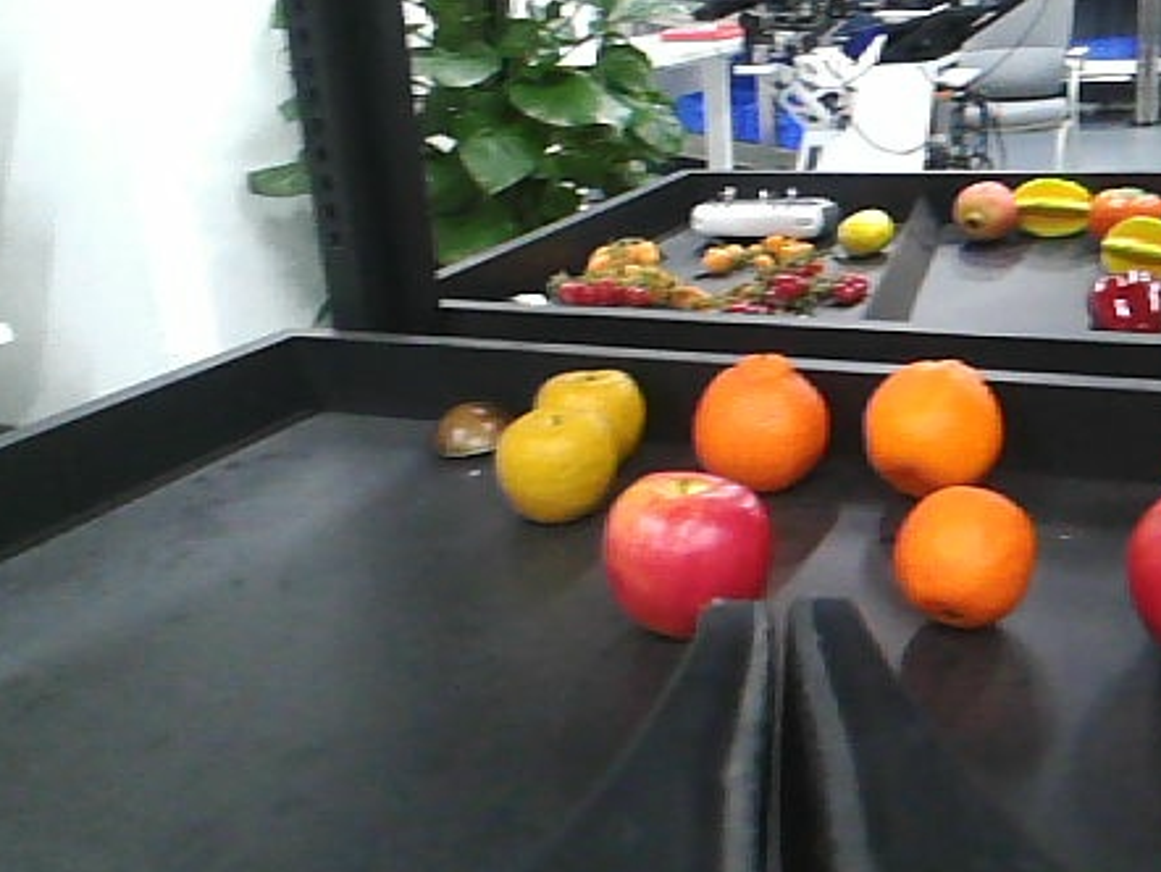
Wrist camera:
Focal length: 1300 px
The lemon at x=555, y=453 has a width of 8cm.
Measured from the camera, the farther of the lemon at x=555, y=453 and the display bin at x=334, y=760 is the lemon.
